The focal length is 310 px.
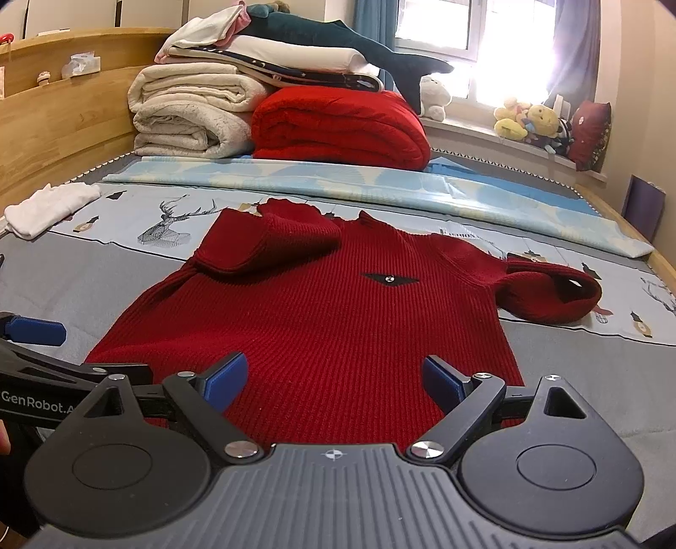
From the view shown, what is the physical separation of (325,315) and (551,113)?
1521mm

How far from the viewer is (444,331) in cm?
36.6

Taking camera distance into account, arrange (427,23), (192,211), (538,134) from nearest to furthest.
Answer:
(192,211), (538,134), (427,23)

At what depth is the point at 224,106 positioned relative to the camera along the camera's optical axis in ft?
2.978

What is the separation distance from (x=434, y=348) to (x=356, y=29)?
77.79 inches

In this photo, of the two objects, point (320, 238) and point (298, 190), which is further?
point (298, 190)

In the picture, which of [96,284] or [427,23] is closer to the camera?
[96,284]

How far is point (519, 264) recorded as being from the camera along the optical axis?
1.522ft

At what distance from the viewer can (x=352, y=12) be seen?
1.422 m

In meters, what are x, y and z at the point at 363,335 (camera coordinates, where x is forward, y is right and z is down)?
(0.358, 0.034, 0.059)

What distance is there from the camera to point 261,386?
0.284 meters

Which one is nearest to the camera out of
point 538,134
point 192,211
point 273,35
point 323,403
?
point 323,403

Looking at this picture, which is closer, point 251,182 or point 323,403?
point 323,403

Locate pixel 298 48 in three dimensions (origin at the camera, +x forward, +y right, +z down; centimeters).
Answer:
(85.6, -12.3, -79.8)

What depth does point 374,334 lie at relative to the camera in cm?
36.1

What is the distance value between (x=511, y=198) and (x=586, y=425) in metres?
0.947

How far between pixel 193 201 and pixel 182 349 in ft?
1.650

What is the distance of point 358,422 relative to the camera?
0.264 metres

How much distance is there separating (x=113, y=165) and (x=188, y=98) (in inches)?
15.72

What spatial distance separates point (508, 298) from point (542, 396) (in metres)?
0.397

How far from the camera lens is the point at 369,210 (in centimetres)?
68.4

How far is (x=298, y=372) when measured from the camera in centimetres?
30.5

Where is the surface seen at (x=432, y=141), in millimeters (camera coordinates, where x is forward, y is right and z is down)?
(1285, 441, -645)
